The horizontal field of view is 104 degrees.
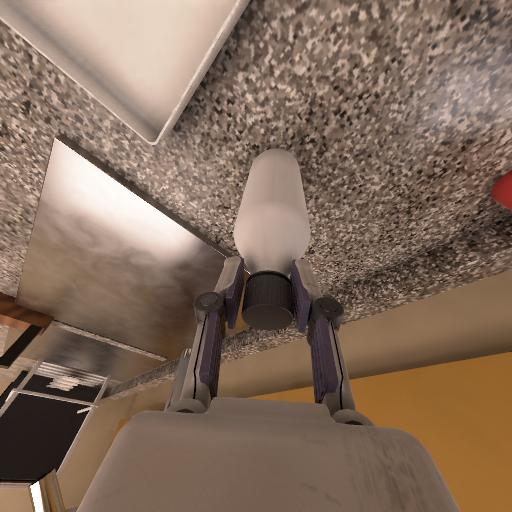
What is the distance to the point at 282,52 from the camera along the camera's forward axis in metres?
0.197

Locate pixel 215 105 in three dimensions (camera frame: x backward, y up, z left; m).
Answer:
(-0.229, 0.173, 0.047)

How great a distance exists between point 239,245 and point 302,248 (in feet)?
0.167

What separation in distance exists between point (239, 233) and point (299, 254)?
0.166 feet

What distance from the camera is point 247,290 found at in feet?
0.413

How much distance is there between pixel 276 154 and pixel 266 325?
0.197m

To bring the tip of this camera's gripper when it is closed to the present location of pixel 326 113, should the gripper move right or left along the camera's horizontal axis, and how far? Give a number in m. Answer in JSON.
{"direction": "right", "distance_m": 0.073}

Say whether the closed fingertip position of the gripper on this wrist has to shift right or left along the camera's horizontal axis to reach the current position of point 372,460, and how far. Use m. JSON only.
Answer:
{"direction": "right", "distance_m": 0.016}

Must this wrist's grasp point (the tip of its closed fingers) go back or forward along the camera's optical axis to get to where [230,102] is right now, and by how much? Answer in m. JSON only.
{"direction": "forward", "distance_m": 0.092}

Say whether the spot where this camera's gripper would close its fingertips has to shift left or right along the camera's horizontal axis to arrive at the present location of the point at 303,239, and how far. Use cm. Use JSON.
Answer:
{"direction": "right", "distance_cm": 3.0}

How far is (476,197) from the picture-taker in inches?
11.27

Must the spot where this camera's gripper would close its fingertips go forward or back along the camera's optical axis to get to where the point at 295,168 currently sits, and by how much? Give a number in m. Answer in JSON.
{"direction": "forward", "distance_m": 0.093}

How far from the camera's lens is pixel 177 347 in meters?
0.692

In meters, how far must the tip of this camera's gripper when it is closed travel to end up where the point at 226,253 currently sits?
0.255

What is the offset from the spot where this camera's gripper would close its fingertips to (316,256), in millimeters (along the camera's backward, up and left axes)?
(-247, 18, -108)

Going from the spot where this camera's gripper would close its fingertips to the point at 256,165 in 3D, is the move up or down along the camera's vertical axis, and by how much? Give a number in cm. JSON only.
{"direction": "up", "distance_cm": 12.4}

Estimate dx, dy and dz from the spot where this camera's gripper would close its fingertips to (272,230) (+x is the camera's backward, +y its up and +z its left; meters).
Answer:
(-0.010, 0.038, -0.004)

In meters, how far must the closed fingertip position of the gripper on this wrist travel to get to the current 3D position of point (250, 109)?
0.211

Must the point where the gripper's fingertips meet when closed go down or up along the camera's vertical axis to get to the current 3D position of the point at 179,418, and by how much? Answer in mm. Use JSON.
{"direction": "down", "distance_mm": 19}

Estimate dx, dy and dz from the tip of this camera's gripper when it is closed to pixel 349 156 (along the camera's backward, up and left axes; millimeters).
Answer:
(-124, 148, -114)
